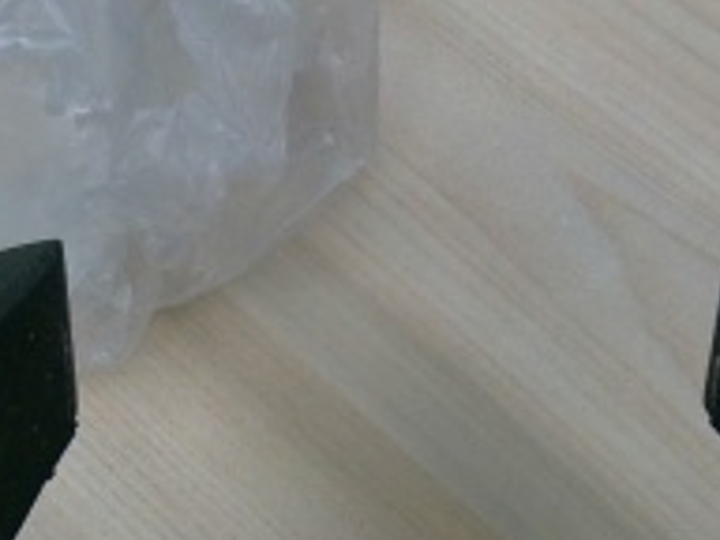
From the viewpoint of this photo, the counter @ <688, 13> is 191 millimetres away.
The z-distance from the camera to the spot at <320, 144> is 179 millimetres.
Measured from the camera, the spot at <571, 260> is 181 millimetres away.
